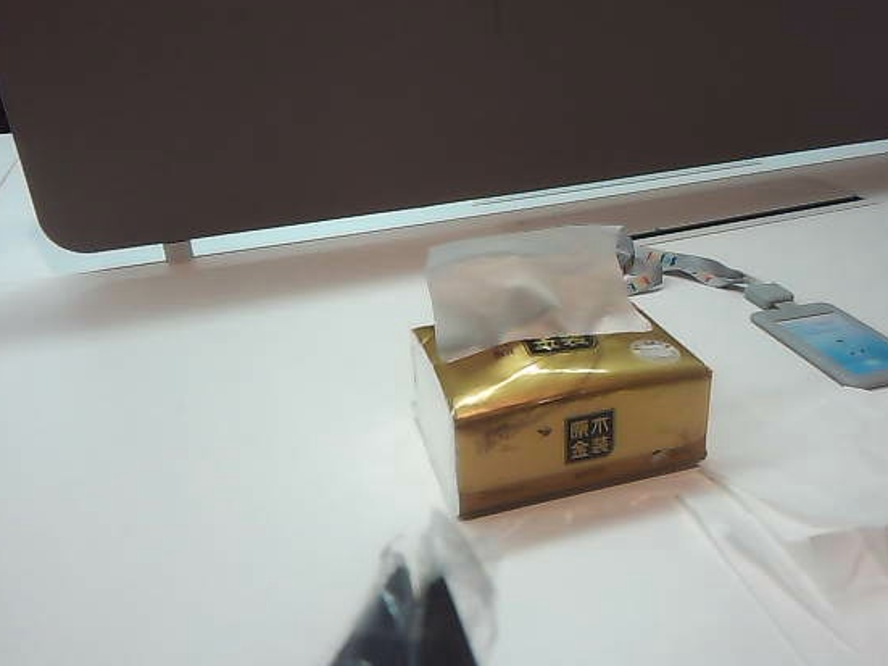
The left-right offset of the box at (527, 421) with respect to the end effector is 2.7 centimeters right.
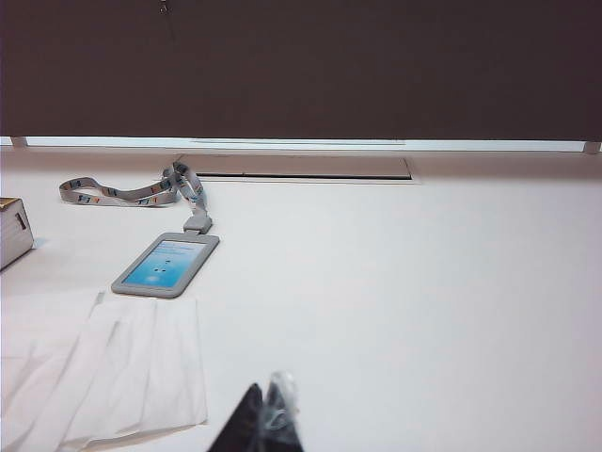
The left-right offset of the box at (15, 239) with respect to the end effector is 29.3 centimeters left.
